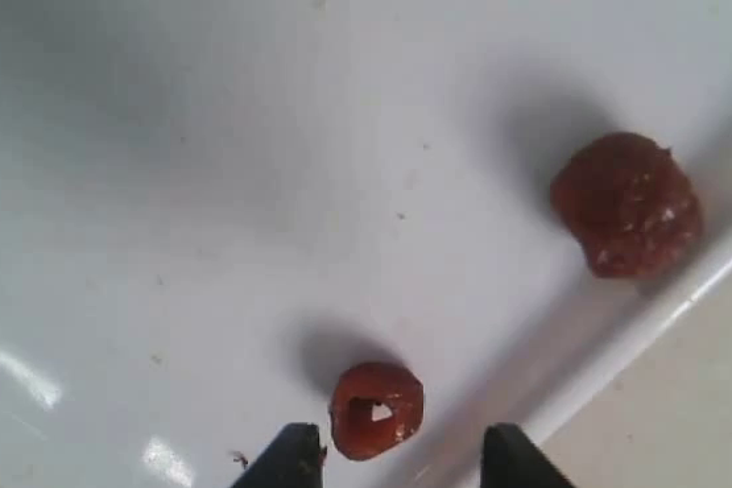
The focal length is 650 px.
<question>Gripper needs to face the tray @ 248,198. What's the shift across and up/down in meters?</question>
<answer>Left by 0.035 m and up by 0.038 m</answer>
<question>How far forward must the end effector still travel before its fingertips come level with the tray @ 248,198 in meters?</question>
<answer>0.054 m</answer>
